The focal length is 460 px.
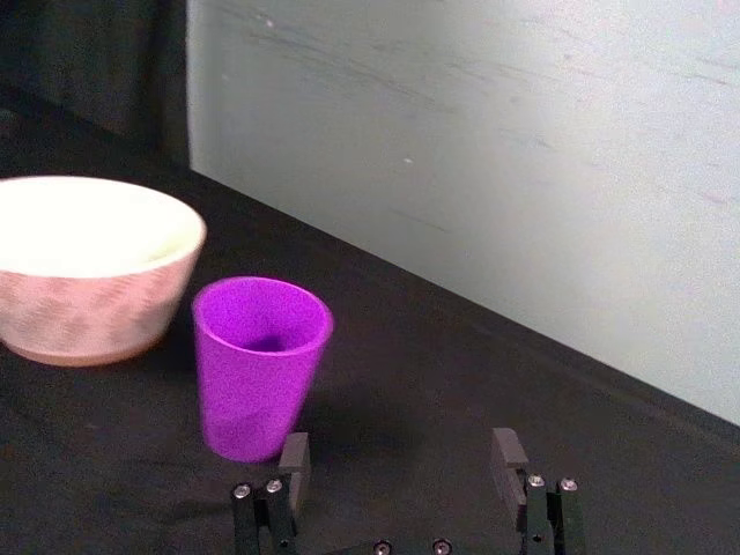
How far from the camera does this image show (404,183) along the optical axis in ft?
2.553

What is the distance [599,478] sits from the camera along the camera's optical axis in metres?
0.308

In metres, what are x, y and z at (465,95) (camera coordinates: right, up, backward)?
(0.146, 0.277, -0.687)

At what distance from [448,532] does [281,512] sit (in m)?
0.153

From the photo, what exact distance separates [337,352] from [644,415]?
25.8 centimetres

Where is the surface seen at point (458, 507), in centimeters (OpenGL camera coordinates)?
(5.2, -13.2, -26.2)

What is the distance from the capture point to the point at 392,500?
0.255 meters

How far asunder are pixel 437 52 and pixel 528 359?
0.504 metres

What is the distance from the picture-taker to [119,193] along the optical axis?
0.320 meters

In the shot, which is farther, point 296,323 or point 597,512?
point 597,512

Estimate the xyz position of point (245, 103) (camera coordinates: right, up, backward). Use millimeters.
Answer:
(-238, 337, -874)

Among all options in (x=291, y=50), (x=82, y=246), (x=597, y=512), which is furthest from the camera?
(x=291, y=50)

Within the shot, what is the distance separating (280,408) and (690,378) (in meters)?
0.703

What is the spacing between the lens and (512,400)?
0.352 meters

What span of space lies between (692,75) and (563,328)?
0.388 m

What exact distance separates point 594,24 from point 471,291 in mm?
425

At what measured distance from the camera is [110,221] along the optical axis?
32.3 cm

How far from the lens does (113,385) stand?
0.268 metres

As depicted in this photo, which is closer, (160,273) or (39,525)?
(39,525)

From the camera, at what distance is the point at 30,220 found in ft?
0.958

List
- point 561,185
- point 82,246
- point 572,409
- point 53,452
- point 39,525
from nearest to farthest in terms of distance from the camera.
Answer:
point 39,525, point 53,452, point 82,246, point 572,409, point 561,185

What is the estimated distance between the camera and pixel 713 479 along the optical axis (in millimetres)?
330

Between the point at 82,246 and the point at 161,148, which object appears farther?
the point at 161,148
